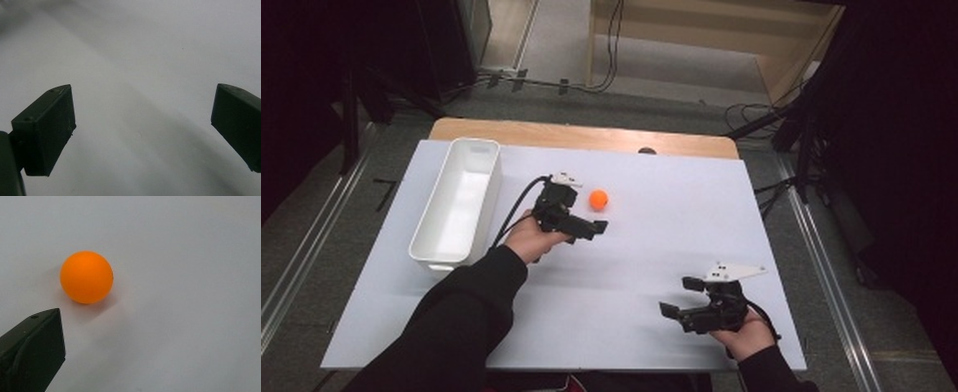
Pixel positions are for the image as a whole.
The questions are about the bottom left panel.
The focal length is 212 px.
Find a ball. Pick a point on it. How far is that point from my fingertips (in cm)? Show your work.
Where the fingertips would meet: pixel (163, 316), depth ≈ 11.2 cm
Ball: pixel (86, 277), depth ≈ 15.3 cm
Ahead = object depth - fingertip depth = 15.3 - 11.2 = 4.1 cm
Right of the fingertips ≈ -5.2 cm
Down from the fingertips ≈ -2.8 cm
Straight-line distance = sqrt(ahead^2 + right^2 + down^2) = sqrt(4.1^2 + (-5.2)^2 + (-2.8)^2) = 7.2 cm
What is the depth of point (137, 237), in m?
0.231
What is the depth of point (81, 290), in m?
0.155
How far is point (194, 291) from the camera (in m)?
0.211
